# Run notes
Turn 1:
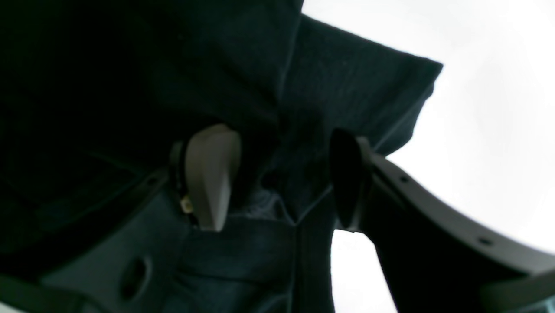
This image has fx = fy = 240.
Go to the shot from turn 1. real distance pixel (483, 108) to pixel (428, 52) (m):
0.062
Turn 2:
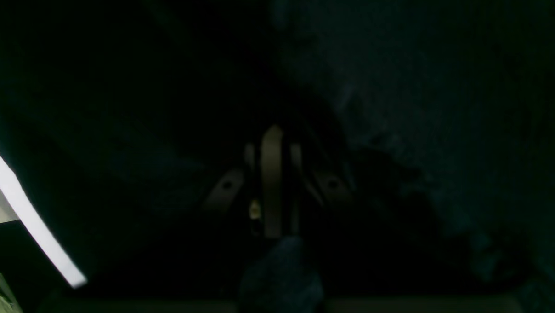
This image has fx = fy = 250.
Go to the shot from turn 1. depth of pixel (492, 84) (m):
0.172
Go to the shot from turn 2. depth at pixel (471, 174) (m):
0.126
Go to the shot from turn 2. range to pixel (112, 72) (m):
0.120
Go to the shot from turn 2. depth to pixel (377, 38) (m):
0.114
